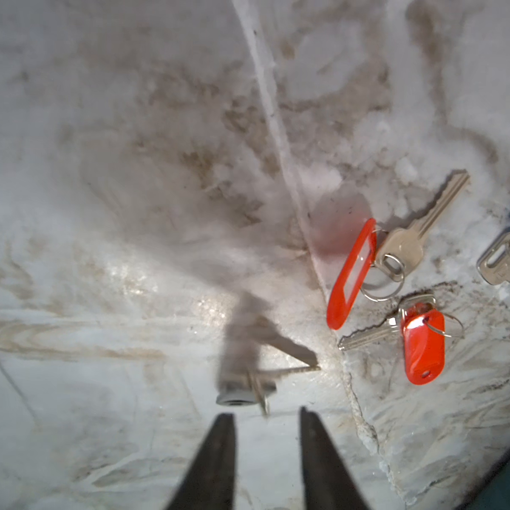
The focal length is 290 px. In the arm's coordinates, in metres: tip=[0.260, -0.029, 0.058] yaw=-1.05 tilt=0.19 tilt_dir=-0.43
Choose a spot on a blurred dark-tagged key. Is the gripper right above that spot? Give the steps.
Blurred dark-tagged key: pixel (246, 383)
Spot straight below the gripper: (255, 338)
Error right in the picture: about -0.005 m
Error up in the picture: about -0.026 m
Picture right, in the arm's axes = (cos(yaw), sin(yaw)) = (cos(-1.05), sin(-1.05)) = (0.498, -0.867)
Picture up, in the arm's axes = (-sin(yaw), cos(yaw)) = (0.867, 0.498)
Move = error right * picture right + error up * picture up = -0.005 * (0.498, -0.867) + (-0.026) * (0.867, 0.498) = (-0.025, -0.009) m
Target = tip + move = (0.260, -0.029) + (-0.025, -0.009) = (0.235, -0.038) m
Distance to move = sqrt((-0.025)^2 + (-0.009)^2) = 0.027 m
Lined up (within 0.02 m)? 0.027 >= 0.02, so no
